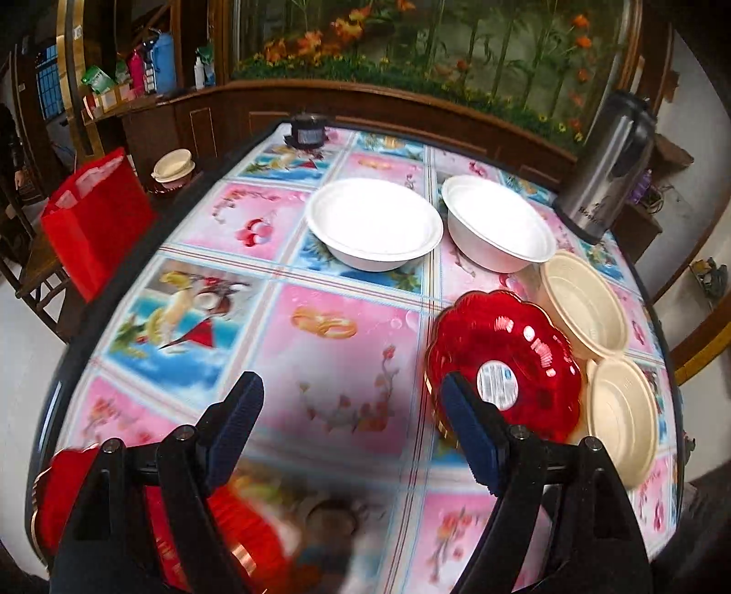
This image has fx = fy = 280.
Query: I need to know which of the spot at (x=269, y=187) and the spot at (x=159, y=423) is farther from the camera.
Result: the spot at (x=269, y=187)
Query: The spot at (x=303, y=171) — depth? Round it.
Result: 0.37 m
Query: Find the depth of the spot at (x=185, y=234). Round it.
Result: 0.28 m
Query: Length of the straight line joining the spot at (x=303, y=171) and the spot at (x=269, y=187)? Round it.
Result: 0.06 m
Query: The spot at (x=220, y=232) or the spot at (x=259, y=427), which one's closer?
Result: the spot at (x=259, y=427)
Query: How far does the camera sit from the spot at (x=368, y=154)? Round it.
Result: 0.43 m
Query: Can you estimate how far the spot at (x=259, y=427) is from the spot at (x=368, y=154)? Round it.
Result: 0.43 m
